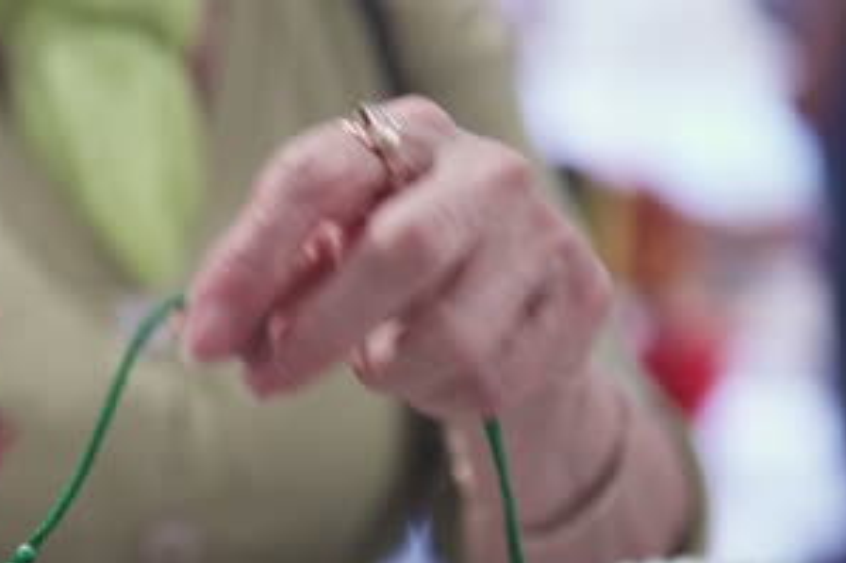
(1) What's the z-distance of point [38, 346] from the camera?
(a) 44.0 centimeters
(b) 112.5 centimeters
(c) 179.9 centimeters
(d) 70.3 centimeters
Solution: (d)
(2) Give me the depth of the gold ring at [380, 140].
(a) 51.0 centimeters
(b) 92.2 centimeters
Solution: (a)
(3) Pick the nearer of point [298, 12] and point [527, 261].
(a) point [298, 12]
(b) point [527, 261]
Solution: (b)
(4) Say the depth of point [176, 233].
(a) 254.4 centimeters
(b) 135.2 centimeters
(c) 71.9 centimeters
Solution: (c)
